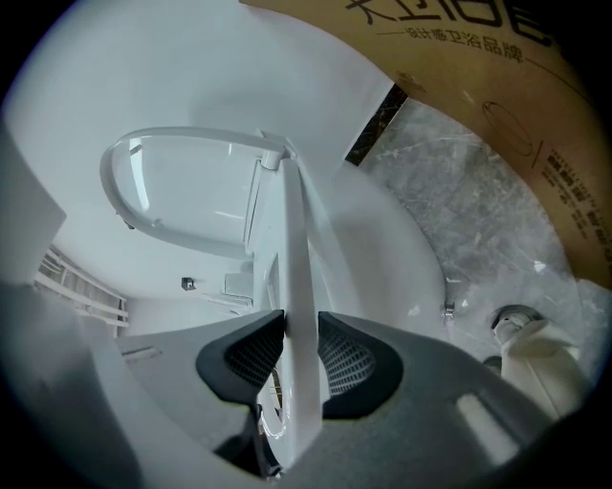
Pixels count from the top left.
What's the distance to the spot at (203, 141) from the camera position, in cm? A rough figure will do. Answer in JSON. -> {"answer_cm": 21}
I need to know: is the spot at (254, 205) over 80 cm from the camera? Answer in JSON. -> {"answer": false}
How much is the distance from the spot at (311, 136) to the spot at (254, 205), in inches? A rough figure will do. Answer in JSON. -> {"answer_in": 15}
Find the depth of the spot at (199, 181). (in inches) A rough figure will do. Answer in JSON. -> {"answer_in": 12}
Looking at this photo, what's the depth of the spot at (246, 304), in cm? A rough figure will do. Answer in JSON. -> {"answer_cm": 103}
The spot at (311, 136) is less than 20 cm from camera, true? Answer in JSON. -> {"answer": false}
